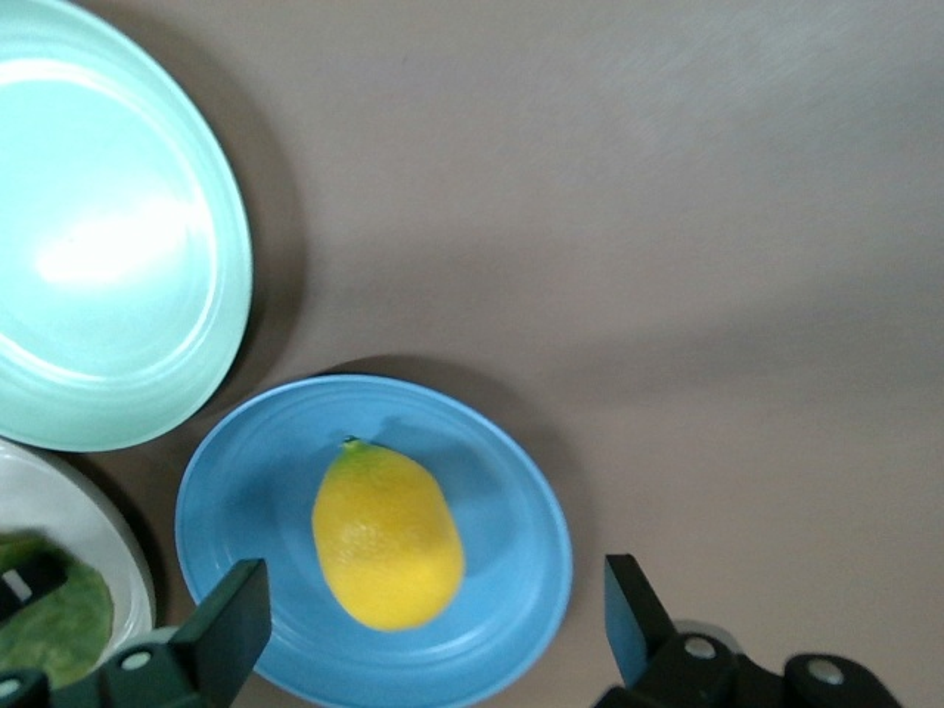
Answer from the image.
- Should the TCP slide left or right to align with the lemon located at (387, 533)?
= left
- how far in front of the tool tip is the lemon located at (387, 533), along the approach
Measure in mm. A rough figure will do. Digits only.
= 70
